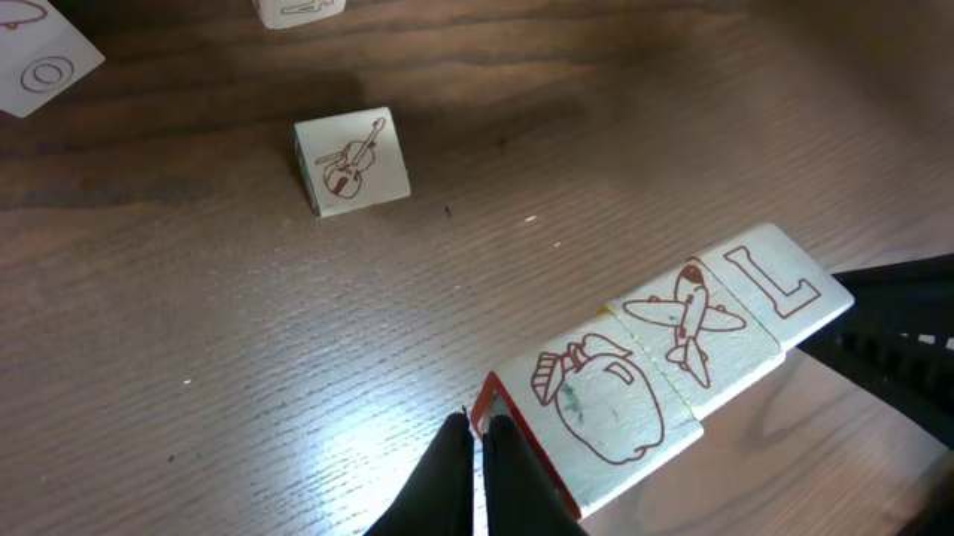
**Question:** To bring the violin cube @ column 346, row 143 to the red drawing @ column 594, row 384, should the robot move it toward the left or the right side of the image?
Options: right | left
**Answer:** right

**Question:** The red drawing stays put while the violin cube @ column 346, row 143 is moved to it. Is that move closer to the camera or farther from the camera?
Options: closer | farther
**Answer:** closer

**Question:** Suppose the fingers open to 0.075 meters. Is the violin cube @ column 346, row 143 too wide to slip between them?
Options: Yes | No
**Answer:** No

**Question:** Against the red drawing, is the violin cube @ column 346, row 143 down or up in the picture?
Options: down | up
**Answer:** up

